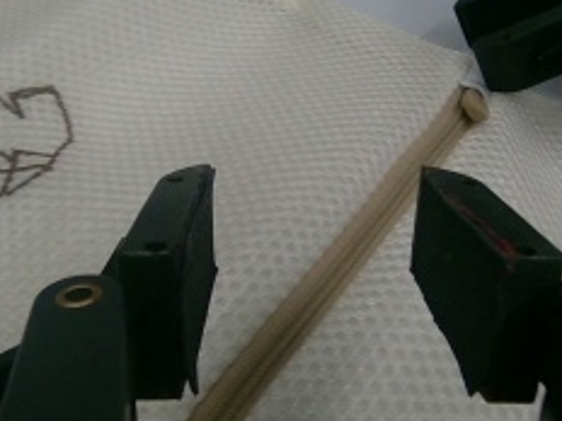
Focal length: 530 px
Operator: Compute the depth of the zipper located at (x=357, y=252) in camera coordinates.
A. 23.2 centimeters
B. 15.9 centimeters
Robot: B. 15.9 centimeters
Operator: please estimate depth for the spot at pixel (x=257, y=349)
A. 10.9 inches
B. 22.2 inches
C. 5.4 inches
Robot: C. 5.4 inches
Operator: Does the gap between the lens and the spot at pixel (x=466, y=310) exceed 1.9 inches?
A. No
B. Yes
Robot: B. Yes
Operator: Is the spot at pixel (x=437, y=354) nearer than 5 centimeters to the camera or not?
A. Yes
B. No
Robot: B. No
